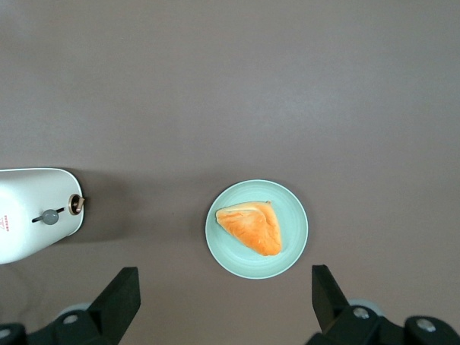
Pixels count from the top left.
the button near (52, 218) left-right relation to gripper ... left
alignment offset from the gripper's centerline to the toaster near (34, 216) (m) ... left: 0.312 and down: 0.064
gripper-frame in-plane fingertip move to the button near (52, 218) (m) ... left: 0.296 and down: 0.071
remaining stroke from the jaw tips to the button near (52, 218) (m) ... 0.290
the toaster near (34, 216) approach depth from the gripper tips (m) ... 0.276
